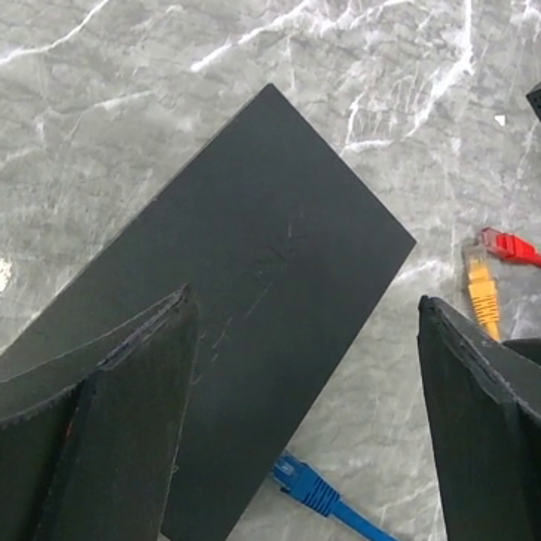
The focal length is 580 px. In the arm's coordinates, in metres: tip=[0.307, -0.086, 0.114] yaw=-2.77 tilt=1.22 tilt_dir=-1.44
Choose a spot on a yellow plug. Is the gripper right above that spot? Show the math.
Yellow plug: at (482, 296)
Spot straight below the gripper: (178, 336)
Error right in the picture ≈ 0.158 m
Error up in the picture ≈ 0.029 m
Picture right, in the arm's axes = (cos(yaw), sin(yaw)) = (cos(-2.77), sin(-2.77)) = (-0.932, -0.363)
Picture up, in the arm's axes = (-sin(yaw), cos(yaw)) = (0.363, -0.932)
Move = error right × picture right + error up × picture up = 0.158 × (-0.932, -0.363) + 0.029 × (0.363, -0.932) = (-0.137, -0.084) m
Goal = tip + move = (0.307, -0.086) + (-0.137, -0.084) = (0.170, -0.170) m
Length of the move = √((-0.137)² + (-0.084)²) = 0.161 m
Lined up (within 0.02 m)? 0.161 ≥ 0.02, so no
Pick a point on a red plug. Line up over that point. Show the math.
Red plug: at (500, 243)
Spot straight below the gripper: (178, 336)
Error right in the picture ≈ 0.175 m
Error up in the picture ≈ 0.061 m
Picture right, in the arm's axes = (cos(yaw), sin(yaw)) = (cos(-2.77), sin(-2.77)) = (-0.932, -0.363)
Picture up, in the arm's axes = (-sin(yaw), cos(yaw)) = (0.363, -0.932)
Move = error right × picture right + error up × picture up = 0.175 × (-0.932, -0.363) + 0.061 × (0.363, -0.932) = (-0.141, -0.120) m
Goal = tip + move = (0.307, -0.086) + (-0.141, -0.120) = (0.166, -0.206) m
Length of the move = √((-0.141)² + (-0.120)²) = 0.185 m
Lined up before moving (within 0.02 m)? 0.185 ≥ 0.02, so no
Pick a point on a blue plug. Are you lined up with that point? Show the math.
Blue plug: at (303, 485)
Spot straight below the gripper: (178, 336)
Error right in the picture ≈ 0.050 m
Error up in the picture ≈ -0.057 m
Picture right, in the arm's axes = (cos(yaw), sin(yaw)) = (cos(-2.77), sin(-2.77)) = (-0.932, -0.363)
Picture up, in the arm's axes = (-sin(yaw), cos(yaw)) = (0.363, -0.932)
Move = error right × picture right + error up × picture up = 0.050 × (-0.932, -0.363) + (-0.057) × (0.363, -0.932) = (-0.067, 0.035) m
Goal = tip + move = (0.307, -0.086) + (-0.067, 0.035) = (0.240, -0.051) m
Length of the move = √((-0.067)² + 0.035²) = 0.076 m
Lined up (within 0.02 m)? 0.076 ≥ 0.02, so no
